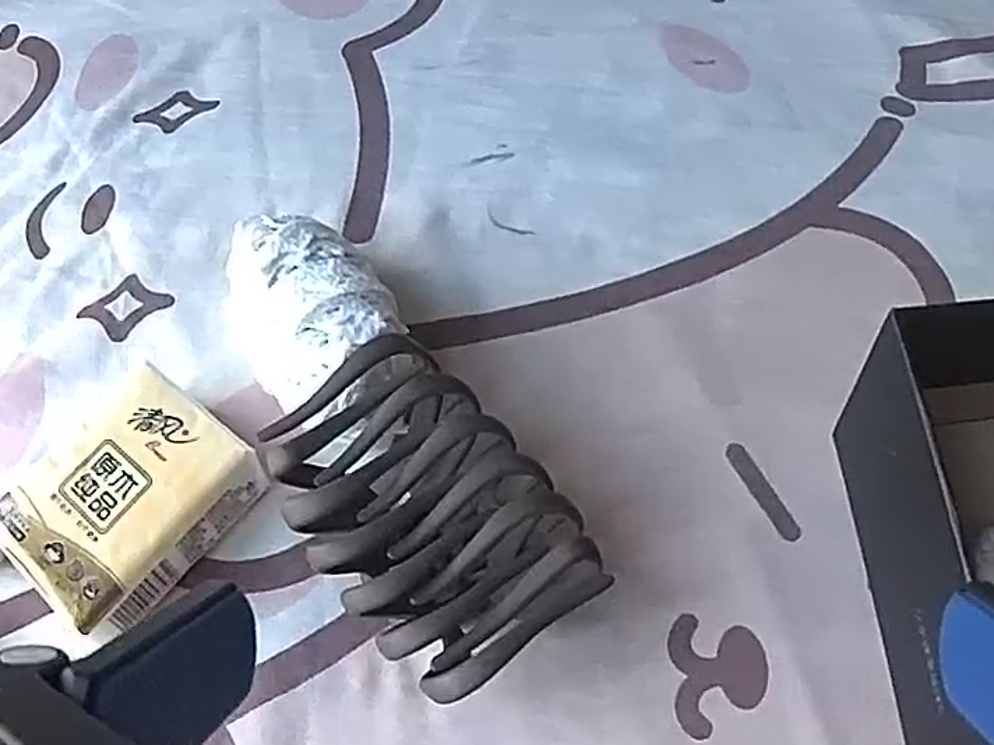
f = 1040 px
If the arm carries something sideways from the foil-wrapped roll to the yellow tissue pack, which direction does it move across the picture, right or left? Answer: left
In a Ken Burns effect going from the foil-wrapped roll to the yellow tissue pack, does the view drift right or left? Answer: left
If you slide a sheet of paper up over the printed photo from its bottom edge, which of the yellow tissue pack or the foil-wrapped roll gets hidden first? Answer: the yellow tissue pack
